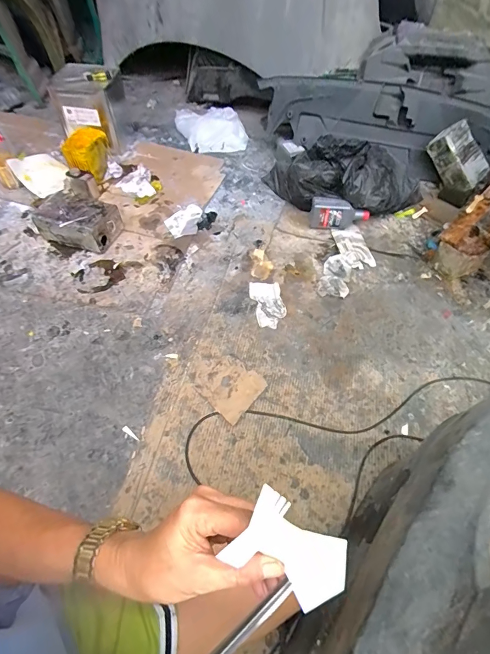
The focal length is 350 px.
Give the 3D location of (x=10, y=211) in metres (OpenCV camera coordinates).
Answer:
(-0.937, -0.462, 1.409)

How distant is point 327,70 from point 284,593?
1.91 meters

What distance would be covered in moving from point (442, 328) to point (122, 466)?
3.347 ft

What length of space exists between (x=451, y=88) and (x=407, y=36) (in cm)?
29.2

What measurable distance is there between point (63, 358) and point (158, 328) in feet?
0.93

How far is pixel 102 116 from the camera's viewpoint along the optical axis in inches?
58.62

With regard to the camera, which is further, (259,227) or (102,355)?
(259,227)

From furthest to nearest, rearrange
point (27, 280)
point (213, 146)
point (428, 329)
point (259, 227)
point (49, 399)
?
point (213, 146)
point (259, 227)
point (27, 280)
point (428, 329)
point (49, 399)

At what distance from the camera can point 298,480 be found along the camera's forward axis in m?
0.84

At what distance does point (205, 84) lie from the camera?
2.00 m

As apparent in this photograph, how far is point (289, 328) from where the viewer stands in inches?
43.62

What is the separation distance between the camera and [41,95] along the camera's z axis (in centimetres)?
189.7

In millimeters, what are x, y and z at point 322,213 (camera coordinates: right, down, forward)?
(297, -436, 1355)

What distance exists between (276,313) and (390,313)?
1.238ft

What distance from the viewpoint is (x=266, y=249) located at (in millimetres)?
1322

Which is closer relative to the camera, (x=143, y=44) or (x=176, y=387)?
(x=176, y=387)

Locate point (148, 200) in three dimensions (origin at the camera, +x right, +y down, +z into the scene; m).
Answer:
(-0.410, -0.535, 1.489)

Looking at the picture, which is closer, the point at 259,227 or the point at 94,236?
the point at 94,236

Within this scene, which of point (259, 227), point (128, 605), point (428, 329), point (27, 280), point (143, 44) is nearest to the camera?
point (128, 605)

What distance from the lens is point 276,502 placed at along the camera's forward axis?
0.775ft

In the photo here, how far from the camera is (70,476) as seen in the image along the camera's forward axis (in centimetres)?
82.8

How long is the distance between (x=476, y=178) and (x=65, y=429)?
177.8cm

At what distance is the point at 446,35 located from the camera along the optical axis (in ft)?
4.87
